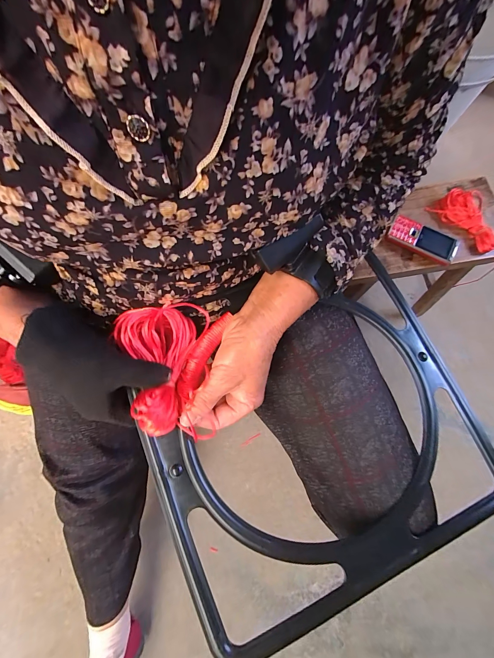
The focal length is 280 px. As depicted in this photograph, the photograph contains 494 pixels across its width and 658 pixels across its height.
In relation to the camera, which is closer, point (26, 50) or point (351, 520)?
point (26, 50)

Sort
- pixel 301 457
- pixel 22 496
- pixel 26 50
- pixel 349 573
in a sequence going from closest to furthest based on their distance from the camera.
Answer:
1. pixel 26 50
2. pixel 349 573
3. pixel 301 457
4. pixel 22 496

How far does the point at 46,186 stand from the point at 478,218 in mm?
703

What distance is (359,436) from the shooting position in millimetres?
280

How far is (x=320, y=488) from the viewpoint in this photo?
29.7 centimetres

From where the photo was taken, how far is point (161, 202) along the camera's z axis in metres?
0.178

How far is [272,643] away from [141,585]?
62.0 centimetres

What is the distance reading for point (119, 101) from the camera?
13.4 cm

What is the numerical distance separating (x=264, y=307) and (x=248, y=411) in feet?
0.347

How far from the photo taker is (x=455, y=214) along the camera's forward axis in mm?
572

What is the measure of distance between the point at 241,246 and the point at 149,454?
209 millimetres

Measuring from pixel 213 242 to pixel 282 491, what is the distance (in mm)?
710

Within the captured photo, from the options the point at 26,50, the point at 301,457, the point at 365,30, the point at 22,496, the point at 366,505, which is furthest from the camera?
the point at 22,496

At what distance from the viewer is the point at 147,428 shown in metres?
0.243

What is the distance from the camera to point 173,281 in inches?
9.48

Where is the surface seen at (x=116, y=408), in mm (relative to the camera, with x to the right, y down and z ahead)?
(-124, 76, 264)

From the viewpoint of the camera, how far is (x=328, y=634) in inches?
25.56

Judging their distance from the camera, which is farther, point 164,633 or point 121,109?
point 164,633

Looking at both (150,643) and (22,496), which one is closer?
(150,643)

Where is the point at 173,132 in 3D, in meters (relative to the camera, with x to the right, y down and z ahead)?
(-0.041, -0.109, 0.153)

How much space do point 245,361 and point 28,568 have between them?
0.879 metres

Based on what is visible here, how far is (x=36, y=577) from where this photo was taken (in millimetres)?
675

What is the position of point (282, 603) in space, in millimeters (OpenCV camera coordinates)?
(84, 652, 655)
